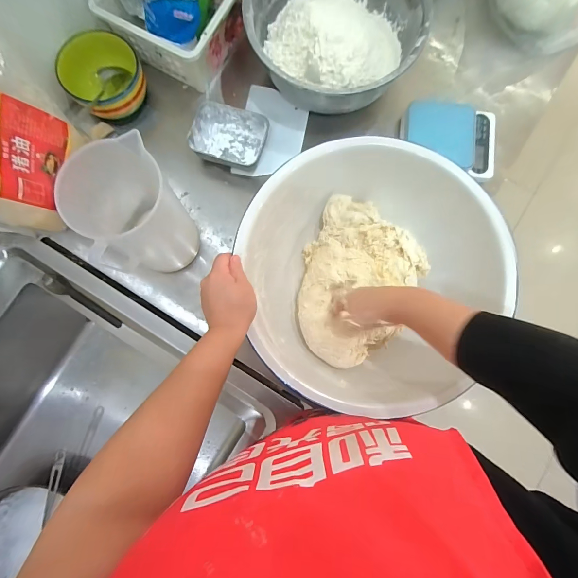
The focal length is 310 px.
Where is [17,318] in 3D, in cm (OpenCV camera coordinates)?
(-54.9, 6.3, 64.2)

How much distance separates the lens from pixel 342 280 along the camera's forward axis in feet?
1.61

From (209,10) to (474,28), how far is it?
1.848ft

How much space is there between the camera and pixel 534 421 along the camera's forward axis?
0.28 meters

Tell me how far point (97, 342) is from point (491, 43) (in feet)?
3.87

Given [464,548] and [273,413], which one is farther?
[273,413]

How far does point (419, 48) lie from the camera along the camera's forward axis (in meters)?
0.53

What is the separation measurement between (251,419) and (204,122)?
0.57 metres

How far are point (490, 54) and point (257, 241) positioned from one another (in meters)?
0.68

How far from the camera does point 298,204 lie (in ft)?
1.68

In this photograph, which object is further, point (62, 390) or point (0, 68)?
point (62, 390)

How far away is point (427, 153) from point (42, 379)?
1007 mm

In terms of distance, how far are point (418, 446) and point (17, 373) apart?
0.89 m

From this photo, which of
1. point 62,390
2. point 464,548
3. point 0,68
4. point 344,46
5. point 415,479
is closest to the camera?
point 464,548

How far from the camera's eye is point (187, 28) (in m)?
0.56

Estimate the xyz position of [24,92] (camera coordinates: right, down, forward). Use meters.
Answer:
(-0.401, -0.297, 0.500)

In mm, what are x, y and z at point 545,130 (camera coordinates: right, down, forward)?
(1348, -826, 1622)

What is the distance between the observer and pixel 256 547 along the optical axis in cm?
15.0

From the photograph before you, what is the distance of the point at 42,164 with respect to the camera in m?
0.54

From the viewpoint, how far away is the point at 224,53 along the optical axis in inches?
25.64

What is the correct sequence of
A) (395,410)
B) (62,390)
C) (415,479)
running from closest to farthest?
(415,479) < (395,410) < (62,390)

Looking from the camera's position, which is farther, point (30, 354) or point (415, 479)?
point (30, 354)

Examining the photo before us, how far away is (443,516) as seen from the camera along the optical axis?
5.66 inches
